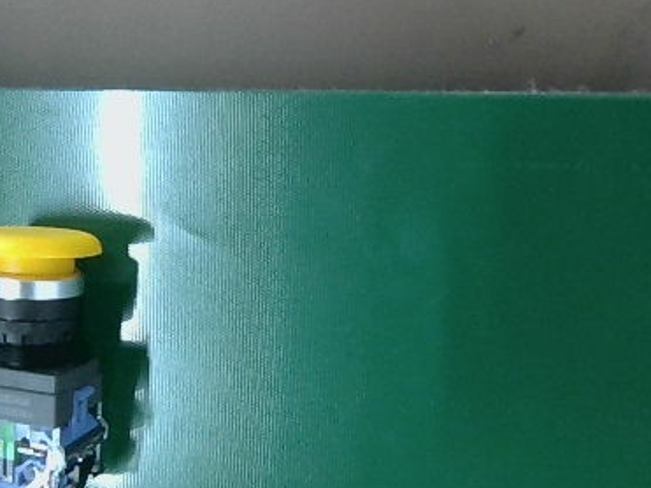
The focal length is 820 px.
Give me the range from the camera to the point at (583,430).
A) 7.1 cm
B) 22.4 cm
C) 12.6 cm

B)

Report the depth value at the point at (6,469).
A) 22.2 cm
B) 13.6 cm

A)

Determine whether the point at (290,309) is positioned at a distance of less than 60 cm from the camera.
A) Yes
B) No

A)

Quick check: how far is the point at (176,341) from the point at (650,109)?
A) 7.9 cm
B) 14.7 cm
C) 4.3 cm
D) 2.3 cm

B)

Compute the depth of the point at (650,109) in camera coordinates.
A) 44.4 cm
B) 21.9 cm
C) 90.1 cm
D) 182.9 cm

B)

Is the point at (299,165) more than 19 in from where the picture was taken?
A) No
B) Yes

A)

